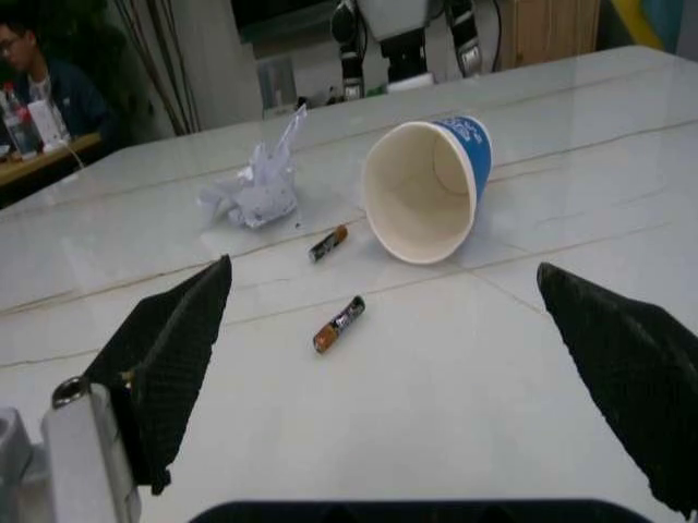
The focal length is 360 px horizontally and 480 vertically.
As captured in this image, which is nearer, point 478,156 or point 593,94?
point 478,156

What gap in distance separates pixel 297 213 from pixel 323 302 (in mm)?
167

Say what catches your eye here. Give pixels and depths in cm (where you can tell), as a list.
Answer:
- cup (426, 189)
- paper (257, 185): 36.7 cm

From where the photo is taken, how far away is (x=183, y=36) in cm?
254.6

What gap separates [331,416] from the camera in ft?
0.662

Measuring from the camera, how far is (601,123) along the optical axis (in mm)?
409

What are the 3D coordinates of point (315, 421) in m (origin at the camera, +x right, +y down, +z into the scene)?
(-0.016, 0.067, 0.202)

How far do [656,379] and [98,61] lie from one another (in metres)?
3.108

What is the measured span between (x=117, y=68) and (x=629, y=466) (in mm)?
3213

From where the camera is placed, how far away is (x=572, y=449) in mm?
156

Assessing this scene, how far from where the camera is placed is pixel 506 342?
0.209 meters

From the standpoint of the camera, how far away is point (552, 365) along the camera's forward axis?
19.0cm

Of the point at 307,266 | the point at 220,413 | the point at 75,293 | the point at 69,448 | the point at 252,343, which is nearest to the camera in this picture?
the point at 69,448

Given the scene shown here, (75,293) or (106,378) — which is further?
(75,293)

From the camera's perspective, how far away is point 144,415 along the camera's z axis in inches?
2.94

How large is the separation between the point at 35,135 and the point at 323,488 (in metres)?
2.051

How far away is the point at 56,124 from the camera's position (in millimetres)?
1618

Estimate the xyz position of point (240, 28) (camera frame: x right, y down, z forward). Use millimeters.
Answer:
(-674, -1153, 2307)
